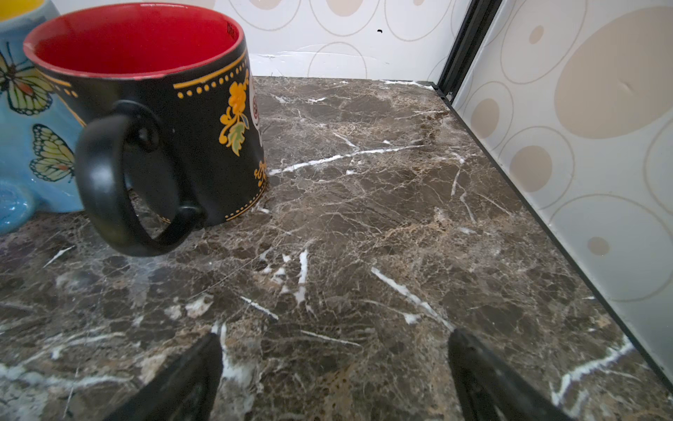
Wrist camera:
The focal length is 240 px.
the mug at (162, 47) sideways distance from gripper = Left: 5 inches
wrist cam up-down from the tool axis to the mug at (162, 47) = Up: 4 inches
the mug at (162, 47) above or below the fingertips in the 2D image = Above
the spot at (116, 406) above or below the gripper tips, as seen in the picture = Below
